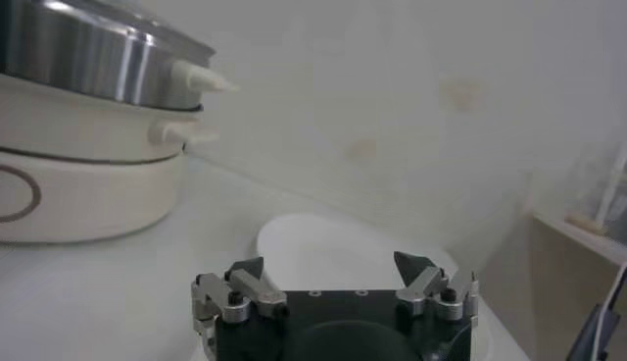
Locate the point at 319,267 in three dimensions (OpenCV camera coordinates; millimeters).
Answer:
(5, 107, 429)

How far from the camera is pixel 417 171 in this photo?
0.690 m

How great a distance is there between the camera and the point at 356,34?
0.629 m

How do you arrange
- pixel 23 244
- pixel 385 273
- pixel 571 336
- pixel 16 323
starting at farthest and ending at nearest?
pixel 571 336
pixel 385 273
pixel 23 244
pixel 16 323

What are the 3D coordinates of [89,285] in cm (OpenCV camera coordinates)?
(-19.3, 8.5, 27.3)

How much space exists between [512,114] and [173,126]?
64.6 cm

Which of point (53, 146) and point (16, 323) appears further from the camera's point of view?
point (53, 146)

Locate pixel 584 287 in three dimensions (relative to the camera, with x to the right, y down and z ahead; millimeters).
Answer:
(577, 218, 687)

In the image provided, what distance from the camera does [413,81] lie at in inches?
25.43

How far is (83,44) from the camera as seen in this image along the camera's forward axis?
0.808 ft

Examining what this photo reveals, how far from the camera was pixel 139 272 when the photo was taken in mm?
310

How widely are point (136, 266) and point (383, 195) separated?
509 millimetres

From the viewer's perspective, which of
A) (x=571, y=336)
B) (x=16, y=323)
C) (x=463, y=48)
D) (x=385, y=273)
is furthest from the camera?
(x=571, y=336)

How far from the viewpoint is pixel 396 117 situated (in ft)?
2.178

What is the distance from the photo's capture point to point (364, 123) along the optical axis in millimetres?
668

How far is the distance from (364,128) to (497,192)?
12.68 inches

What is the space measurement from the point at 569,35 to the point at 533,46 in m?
0.068

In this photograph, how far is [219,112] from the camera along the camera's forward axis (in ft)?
2.192

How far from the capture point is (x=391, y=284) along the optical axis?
455mm

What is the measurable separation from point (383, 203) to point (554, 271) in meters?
0.414

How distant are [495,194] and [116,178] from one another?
0.702m

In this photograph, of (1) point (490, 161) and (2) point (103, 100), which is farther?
(1) point (490, 161)

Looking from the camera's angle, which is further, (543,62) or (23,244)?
(543,62)
